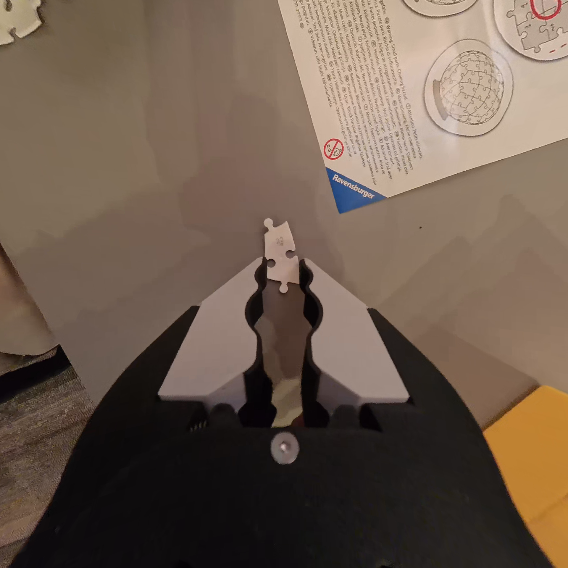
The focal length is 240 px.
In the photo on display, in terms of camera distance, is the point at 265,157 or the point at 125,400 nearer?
the point at 125,400

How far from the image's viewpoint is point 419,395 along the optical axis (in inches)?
2.52

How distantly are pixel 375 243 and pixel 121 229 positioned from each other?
0.547ft

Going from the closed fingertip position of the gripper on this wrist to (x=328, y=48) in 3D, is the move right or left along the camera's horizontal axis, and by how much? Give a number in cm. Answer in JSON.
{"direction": "right", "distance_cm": 2.5}

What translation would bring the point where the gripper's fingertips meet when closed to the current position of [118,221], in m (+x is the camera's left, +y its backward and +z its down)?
(0.110, -0.005, -0.027)

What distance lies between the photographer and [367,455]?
49 millimetres

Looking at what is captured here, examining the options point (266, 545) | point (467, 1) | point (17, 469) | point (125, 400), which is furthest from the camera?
point (17, 469)

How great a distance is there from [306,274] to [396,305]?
0.074 metres

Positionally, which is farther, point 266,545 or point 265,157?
point 265,157

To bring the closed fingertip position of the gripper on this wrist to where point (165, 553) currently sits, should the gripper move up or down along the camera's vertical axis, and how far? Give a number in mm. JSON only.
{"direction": "down", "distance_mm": 57}

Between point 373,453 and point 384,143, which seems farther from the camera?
point 384,143

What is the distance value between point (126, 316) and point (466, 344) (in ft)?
0.758

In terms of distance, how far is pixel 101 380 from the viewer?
0.572 feet

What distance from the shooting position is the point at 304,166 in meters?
0.148

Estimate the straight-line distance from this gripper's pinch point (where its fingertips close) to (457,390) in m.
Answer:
0.146

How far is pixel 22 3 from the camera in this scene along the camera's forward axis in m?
0.141

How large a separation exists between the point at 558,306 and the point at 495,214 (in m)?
0.072

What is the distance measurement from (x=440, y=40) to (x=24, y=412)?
5.425 feet

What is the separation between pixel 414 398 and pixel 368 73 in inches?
6.75

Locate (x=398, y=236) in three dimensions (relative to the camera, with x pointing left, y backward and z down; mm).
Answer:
(-72, -151, -30)

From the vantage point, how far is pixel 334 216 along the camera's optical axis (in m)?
0.151

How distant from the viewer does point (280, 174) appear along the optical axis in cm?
14.9

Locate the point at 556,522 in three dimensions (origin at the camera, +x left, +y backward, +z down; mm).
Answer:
(-120, -105, 106)

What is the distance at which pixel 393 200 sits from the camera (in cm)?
14.8

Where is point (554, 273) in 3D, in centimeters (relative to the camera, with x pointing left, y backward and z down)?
(-16.8, -14.8, -0.7)

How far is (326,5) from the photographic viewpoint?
0.135 m

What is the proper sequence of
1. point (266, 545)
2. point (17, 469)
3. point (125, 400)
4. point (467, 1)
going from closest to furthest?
point (266, 545)
point (125, 400)
point (467, 1)
point (17, 469)
